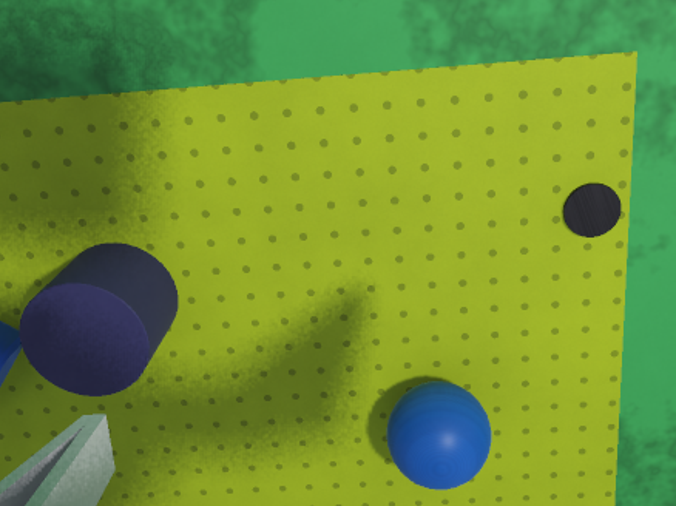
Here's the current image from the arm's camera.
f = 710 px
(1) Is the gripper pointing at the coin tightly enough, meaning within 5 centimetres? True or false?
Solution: false
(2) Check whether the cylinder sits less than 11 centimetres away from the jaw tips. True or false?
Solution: false
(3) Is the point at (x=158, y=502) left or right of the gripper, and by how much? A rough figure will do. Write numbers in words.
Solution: ten centimetres to the left
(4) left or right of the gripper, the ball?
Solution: right
